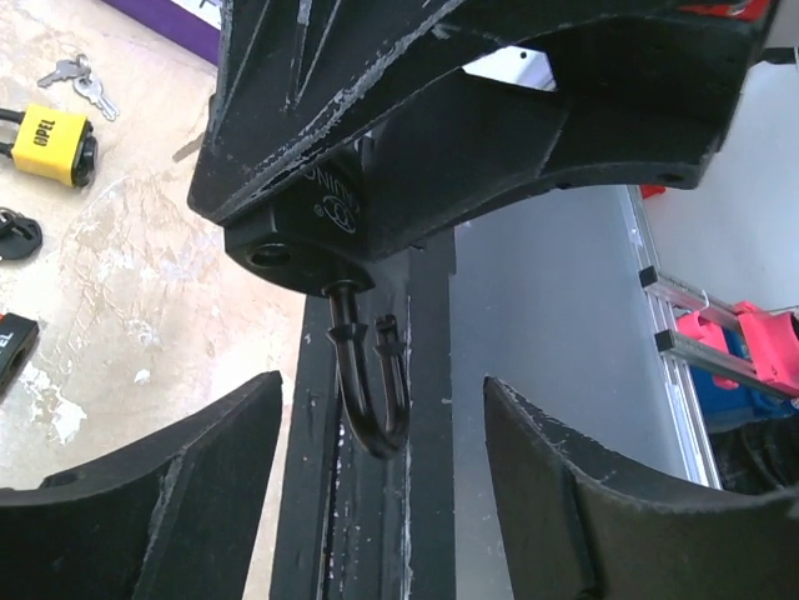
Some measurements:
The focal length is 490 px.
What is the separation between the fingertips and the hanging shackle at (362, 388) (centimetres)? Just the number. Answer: 0.8
